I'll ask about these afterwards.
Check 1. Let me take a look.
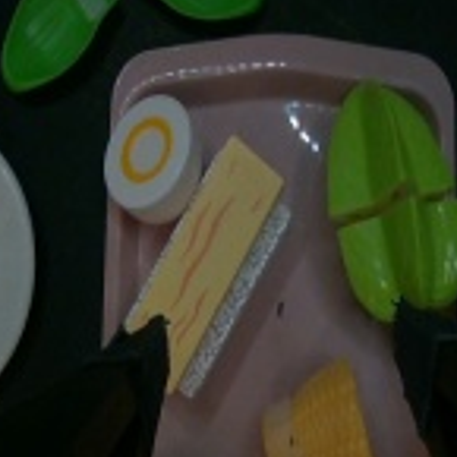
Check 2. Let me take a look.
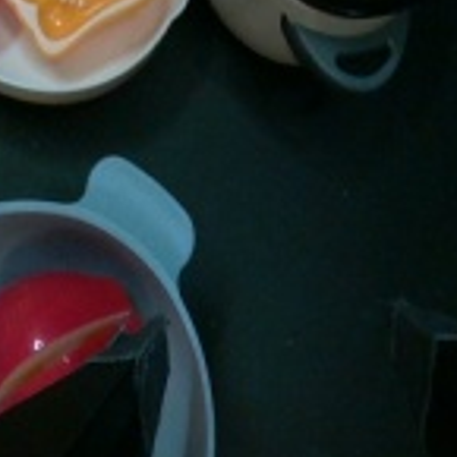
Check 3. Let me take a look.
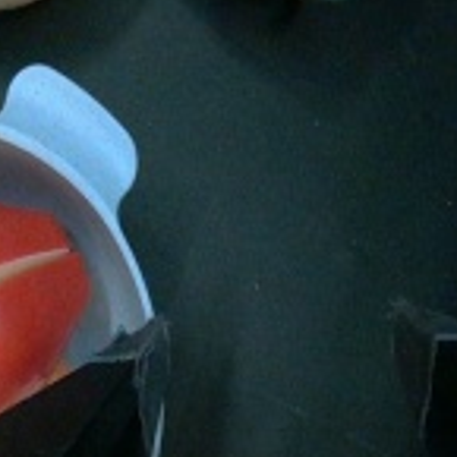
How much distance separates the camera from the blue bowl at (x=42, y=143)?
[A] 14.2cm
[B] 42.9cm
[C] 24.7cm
[A]
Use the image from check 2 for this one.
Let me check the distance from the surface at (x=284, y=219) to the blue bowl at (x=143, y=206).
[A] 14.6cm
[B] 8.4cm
[B]
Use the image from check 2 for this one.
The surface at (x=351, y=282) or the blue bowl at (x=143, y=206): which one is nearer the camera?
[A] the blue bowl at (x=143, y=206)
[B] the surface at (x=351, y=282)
[A]
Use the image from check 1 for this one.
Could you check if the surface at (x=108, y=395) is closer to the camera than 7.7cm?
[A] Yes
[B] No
[B]
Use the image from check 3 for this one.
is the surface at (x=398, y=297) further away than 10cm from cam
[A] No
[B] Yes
[B]
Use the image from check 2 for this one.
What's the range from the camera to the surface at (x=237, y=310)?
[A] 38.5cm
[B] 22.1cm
[B]
